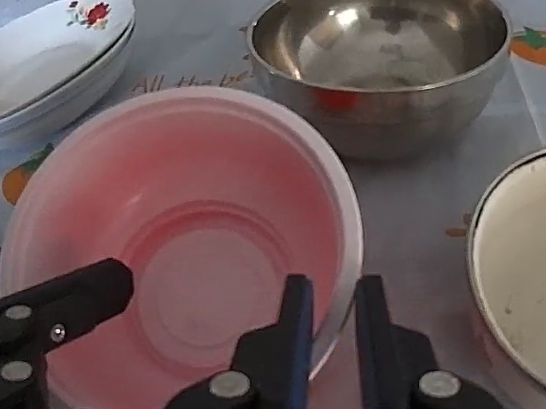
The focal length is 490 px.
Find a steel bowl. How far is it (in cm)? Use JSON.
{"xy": [388, 62], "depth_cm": 24.9}
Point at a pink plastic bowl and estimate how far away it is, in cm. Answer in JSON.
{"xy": [215, 192], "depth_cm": 17.8}
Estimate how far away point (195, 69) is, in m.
0.33
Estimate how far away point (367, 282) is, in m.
0.12
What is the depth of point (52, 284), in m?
0.12
